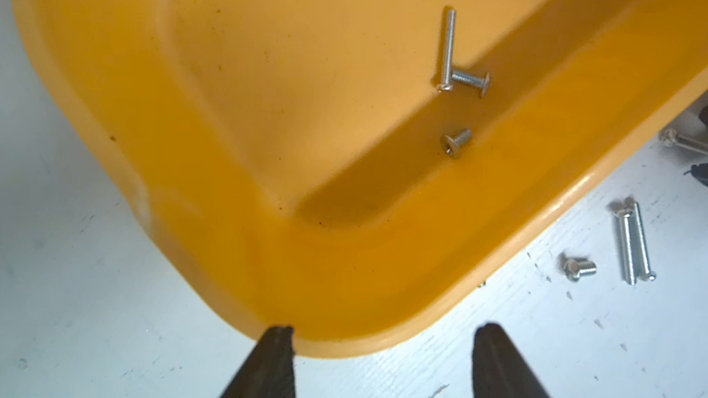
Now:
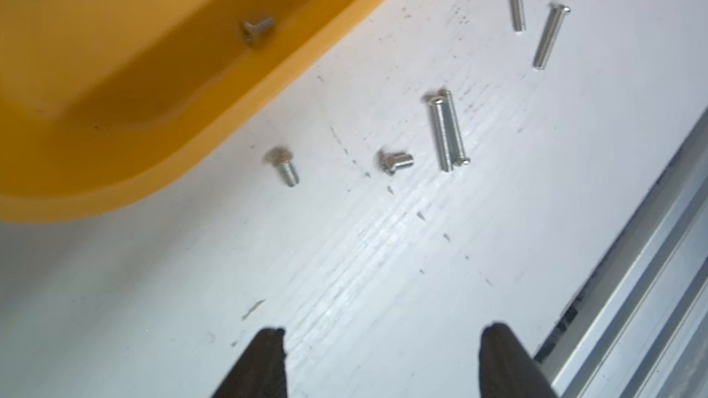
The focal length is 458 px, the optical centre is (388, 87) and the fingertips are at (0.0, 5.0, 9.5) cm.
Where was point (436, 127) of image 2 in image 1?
[620, 237]
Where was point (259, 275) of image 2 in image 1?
[442, 361]
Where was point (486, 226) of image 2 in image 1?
[667, 341]
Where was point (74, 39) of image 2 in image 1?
[306, 146]
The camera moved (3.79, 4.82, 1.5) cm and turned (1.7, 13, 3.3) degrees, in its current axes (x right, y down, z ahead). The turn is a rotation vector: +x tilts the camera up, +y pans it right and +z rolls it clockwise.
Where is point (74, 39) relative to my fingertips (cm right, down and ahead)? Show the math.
Match in image 1: (306, 146)
Lens distortion: small
With the camera's turn undone = (306, 146) rotated by (-1.7, -13, -3.3) degrees = (196, 173)
Parallax in y = 173 - 39 = 134 px
Pixels from centre = 173 - 87 = 86 px
Depth = (focal length · move down - pixels from centre · move ahead) / parallax = (458 · 4.82 - 86 · 1.5) / 134 = (2207.56 - 129) / 134 = 2078.56 / 134 = 15.5 cm
Right of the camera = (x - centre x) · depth / focal length = (74 - 388) · 15.5 / 458 = -10.6 cm
Down from the camera = (y - centre y) · depth / focal length = (39 - 87) · 15.5 / 458 = -1.6 cm
Offset = (right, down, depth) - fingertips = (-10.6, -1.6, 15.5) - (0.0, 5.0, 9.5) = (-10.6, -6.6, 6.0) cm
Would closing now pinch that exact spot? no
